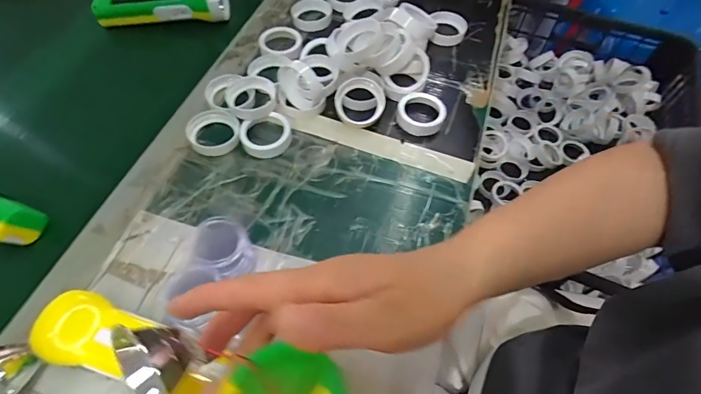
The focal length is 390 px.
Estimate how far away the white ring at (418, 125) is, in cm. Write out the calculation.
Edge pixels: (395, 114), (447, 114)
Actual span ≈ 5.9 cm
Span in the image = 447 − 395 = 52 px
Distance = focal length × actual span ÷ span in the image = 390 × 5.9 ÷ 52 = 44.2 cm
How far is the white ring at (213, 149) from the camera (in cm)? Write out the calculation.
Edge pixels: (185, 133), (239, 133)
Actual span ≈ 6.0 cm
Span in the image = 239 − 185 = 54 px
Distance = focal length × actual span ÷ span in the image = 390 × 6.0 ÷ 54 = 43.3 cm
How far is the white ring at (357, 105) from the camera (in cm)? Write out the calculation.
Edge pixels: (334, 102), (386, 102)
Actual span ≈ 5.9 cm
Span in the image = 386 − 334 = 52 px
Distance = focal length × actual span ÷ span in the image = 390 × 5.9 ÷ 52 = 44.2 cm
